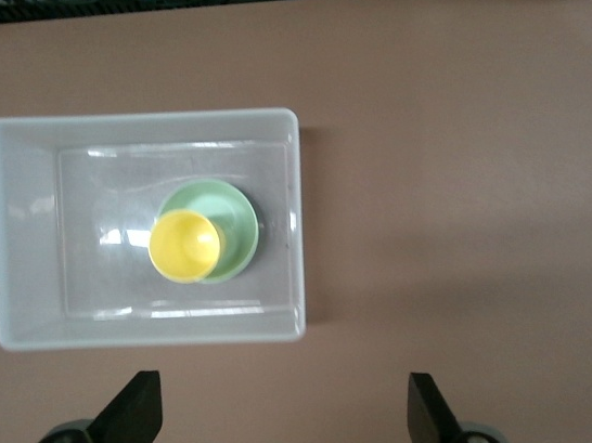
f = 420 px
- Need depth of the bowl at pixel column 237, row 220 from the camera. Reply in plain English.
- Measured from the camera, the bowl at pixel column 237, row 220 is 53.9 centimetres away.
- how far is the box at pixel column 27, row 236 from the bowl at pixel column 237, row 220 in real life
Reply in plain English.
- As the crow flies, the bowl at pixel column 237, row 220 to the box at pixel column 27, row 236 is 24.2 centimetres.
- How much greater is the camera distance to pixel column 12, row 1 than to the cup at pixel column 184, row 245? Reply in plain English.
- Behind the cup at pixel column 184, row 245, at a greater camera distance, sits pixel column 12, row 1, by 9.1 centimetres.
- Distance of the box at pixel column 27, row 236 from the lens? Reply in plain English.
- The distance from the camera to the box at pixel column 27, row 236 is 49.3 centimetres.
